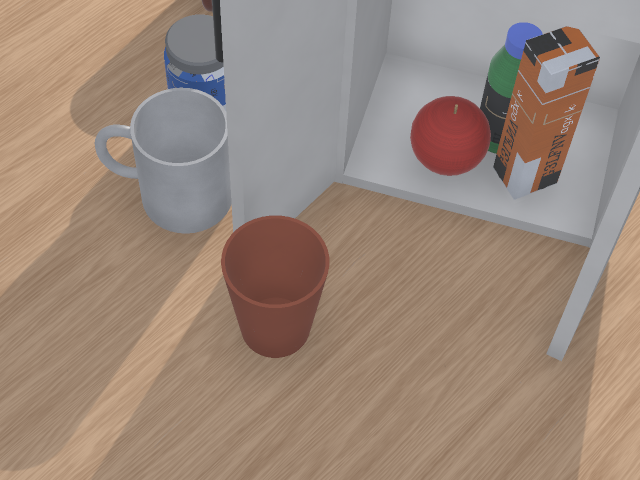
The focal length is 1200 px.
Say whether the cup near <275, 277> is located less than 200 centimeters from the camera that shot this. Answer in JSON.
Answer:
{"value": true}
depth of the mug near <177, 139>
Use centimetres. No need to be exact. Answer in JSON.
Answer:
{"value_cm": 107}
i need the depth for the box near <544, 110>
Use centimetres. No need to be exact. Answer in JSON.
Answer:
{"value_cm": 97}
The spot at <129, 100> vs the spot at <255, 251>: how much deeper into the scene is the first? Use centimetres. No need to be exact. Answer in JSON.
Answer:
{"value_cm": 17}
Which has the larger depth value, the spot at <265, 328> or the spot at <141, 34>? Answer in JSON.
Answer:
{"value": "spot at <141, 34>"}
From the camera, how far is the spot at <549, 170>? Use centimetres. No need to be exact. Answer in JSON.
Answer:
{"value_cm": 106}
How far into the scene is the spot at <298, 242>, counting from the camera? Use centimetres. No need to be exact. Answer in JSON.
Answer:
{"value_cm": 96}
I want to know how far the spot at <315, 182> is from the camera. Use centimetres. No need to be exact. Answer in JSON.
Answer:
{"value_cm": 106}
